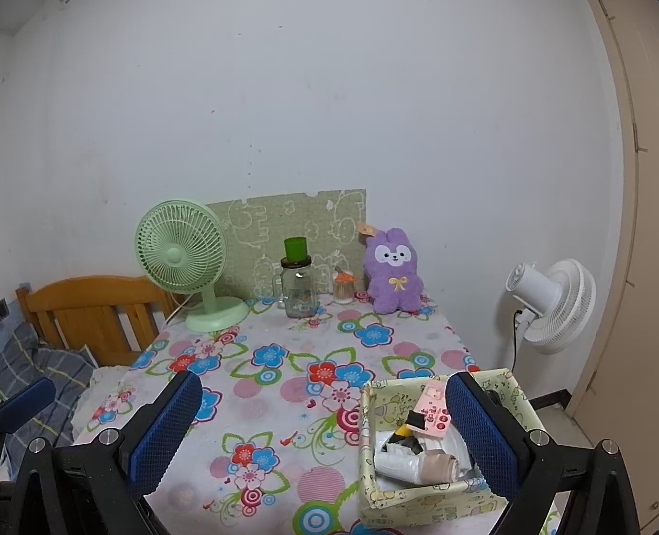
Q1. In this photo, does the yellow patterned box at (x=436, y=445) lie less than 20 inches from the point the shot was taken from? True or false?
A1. true

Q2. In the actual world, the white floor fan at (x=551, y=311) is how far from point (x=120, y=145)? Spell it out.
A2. fifty-two inches

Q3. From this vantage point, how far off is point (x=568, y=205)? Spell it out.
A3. thirty inches

